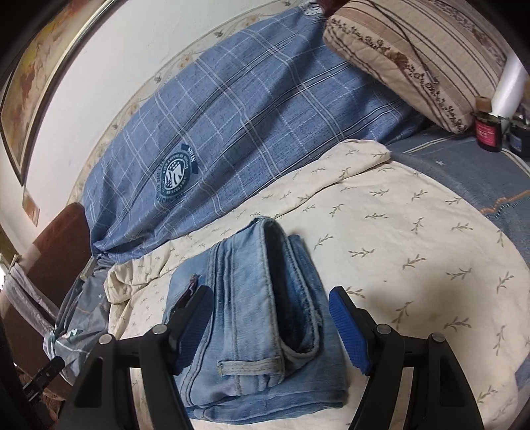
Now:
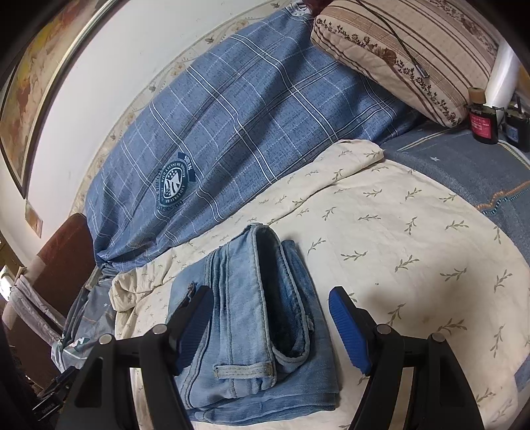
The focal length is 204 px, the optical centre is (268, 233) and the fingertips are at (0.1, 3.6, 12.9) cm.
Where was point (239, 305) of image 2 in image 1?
[246, 299]
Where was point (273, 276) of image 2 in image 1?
[280, 270]
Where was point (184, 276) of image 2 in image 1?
[185, 268]
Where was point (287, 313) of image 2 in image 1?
[294, 308]
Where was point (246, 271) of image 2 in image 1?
[253, 263]
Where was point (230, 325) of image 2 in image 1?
[235, 320]
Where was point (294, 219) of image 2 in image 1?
[299, 215]
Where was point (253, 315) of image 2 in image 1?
[261, 309]
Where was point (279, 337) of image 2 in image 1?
[287, 333]
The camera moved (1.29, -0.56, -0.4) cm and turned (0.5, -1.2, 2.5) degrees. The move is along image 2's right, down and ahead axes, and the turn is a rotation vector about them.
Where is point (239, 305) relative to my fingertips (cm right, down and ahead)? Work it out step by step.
Same point in image 1: (246, 299)
Lens distortion: small
Corrected for the turn = (246, 299) rotated by (-0.5, 1.2, -2.5) degrees = (253, 302)
Disparity in x = 253 - 239 = 14 px
Pixels from centre = 253 - 268 = -15 px
Depth = (focal length × move right - pixels from centre × move ahead) / disparity = (204 × 1.29 - (-15) × (-0.4)) / 14 = (263.16 - 6) / 14 = 257.16 / 14 = 18.4 cm
Right of the camera ≈ -2.7 cm
Down from the camera ≈ 6.9 cm
Offset = (right, down, depth) - fingertips = (-2.7, 6.9, 18.4) - (0.1, 3.6, 12.9) = (-2.8, 3.3, 5.5) cm
Is that point where the fingertips would close? no
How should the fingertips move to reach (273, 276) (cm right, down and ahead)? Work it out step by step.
Same point in image 1: (280, 270)
Lens distortion: small
Corrected for the turn = (280, 270) rotated by (-0.5, 1.2, -2.5) degrees = (286, 271)
Disparity in x = 286 - 273 = 13 px
Pixels from centre = 286 - 268 = 18 px
Depth = (focal length × move right - pixels from centre × move ahead) / disparity = (204 × 1.29 - 18 × (-0.4)) / 13 = (263.16 - (-7.2)) / 13 = 270.36 / 13 = 20.8 cm
Right of the camera = (x - centre x) × depth / focal length = (273 - 268) × 20.8 / 204 = 0.5 cm
Down from the camera = (y - centre y) × depth / focal length = (276 - 233) × 20.8 / 204 = 4.4 cm
Offset = (right, down, depth) - fingertips = (0.5, 4.4, 20.8) - (0.1, 3.6, 12.9) = (0.4, 0.8, 7.9) cm
Is that point where the fingertips would close? no
